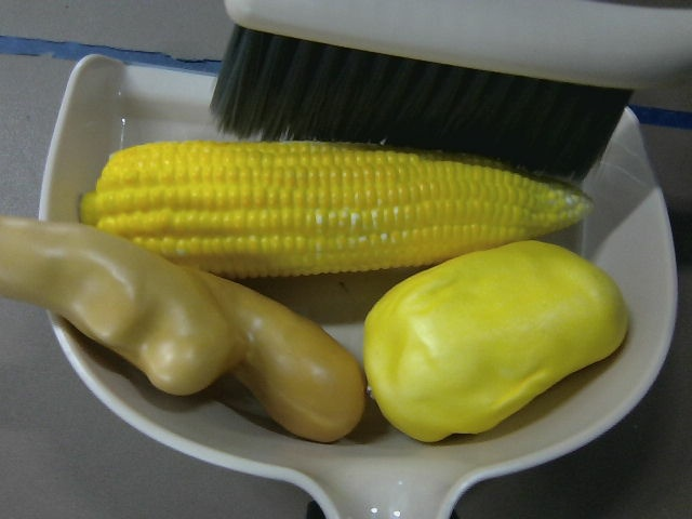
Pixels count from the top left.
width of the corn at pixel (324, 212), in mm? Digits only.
45
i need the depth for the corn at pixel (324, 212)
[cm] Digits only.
16.7
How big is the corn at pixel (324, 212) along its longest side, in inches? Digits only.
7.3
